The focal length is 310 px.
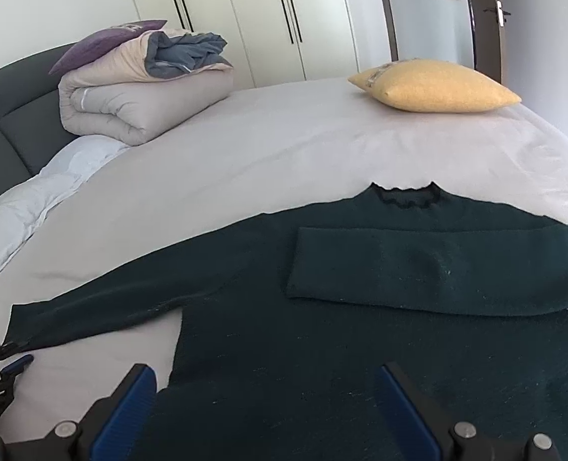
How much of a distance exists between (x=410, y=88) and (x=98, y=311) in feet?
2.477

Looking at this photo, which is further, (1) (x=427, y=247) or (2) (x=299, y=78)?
(2) (x=299, y=78)

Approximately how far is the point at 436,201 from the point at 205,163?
481 mm

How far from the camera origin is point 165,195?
0.568 meters

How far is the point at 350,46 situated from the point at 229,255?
216.3 cm

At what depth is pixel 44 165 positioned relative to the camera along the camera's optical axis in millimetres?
1069

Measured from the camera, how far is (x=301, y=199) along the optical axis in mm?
447

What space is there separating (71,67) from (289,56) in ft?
4.889

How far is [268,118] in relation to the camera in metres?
0.876

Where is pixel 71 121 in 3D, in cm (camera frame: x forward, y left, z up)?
(111.7, 95.4, 55.5)

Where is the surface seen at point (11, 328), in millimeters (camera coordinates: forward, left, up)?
(336, 444, -138)

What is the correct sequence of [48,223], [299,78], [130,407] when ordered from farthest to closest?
1. [299,78]
2. [48,223]
3. [130,407]

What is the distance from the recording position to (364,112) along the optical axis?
2.473 ft

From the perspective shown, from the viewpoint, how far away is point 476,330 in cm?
21.8

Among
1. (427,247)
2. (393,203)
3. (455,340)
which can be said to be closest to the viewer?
(455,340)

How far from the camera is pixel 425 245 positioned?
1.021 ft

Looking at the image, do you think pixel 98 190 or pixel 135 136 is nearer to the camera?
pixel 98 190

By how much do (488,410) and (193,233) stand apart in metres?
0.413

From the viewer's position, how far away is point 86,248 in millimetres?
481

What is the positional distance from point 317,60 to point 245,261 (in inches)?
83.11

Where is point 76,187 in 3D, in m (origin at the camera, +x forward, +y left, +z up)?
(0.852, 0.679, 0.172)

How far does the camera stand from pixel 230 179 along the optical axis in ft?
1.844
